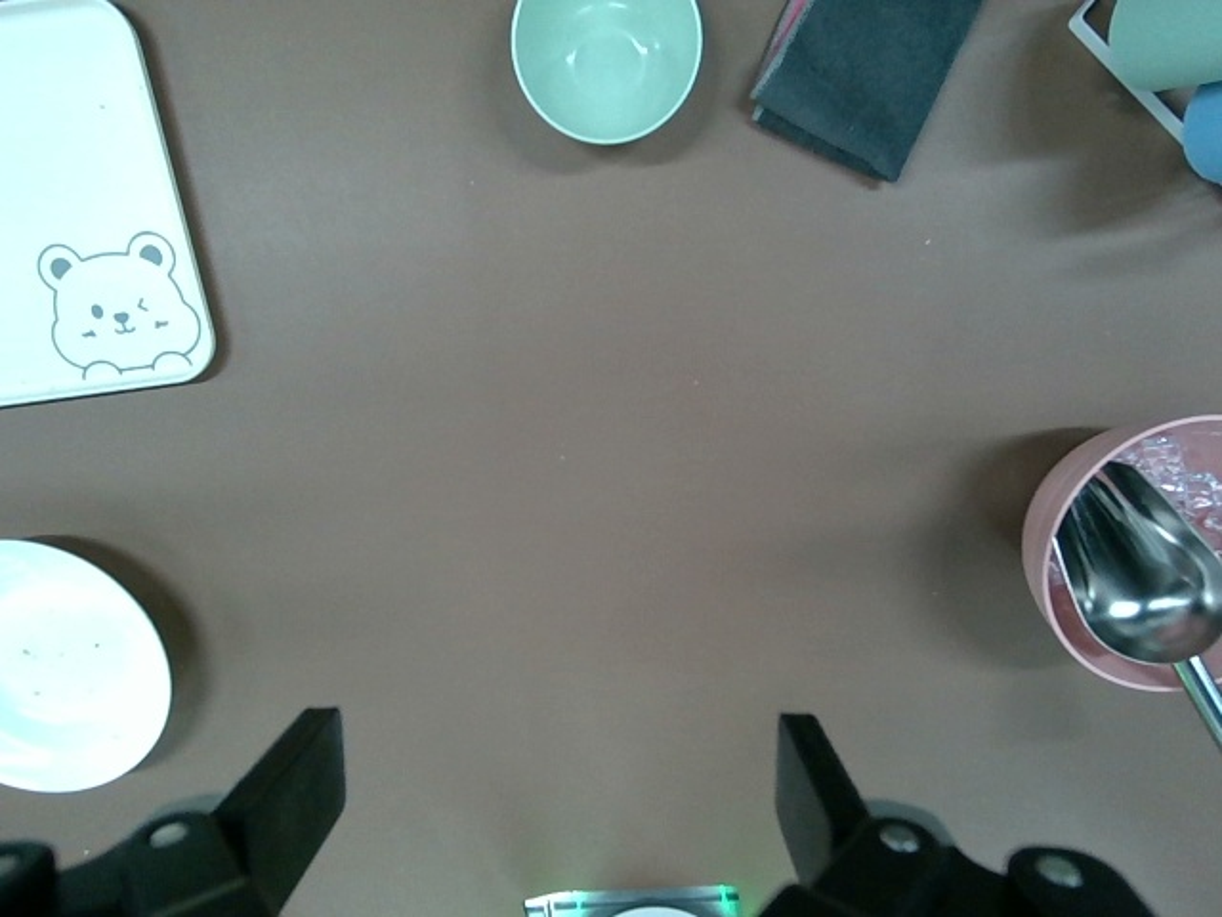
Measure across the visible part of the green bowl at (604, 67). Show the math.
True size ≈ 11.5 cm
Edges: (516, 72), (695, 72)
Size in pixels = 695 - 516 = 179 px
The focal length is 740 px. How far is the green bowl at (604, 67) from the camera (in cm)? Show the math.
Depth = focal length * true size / size in pixels = 740 * 11.5 / 179 = 47.5 cm
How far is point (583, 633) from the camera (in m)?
0.608
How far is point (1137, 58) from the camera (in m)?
0.474
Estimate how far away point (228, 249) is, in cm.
53.9
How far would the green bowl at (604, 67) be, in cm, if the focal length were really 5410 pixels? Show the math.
Depth = focal length * true size / size in pixels = 5410 * 11.5 / 179 = 347.6 cm
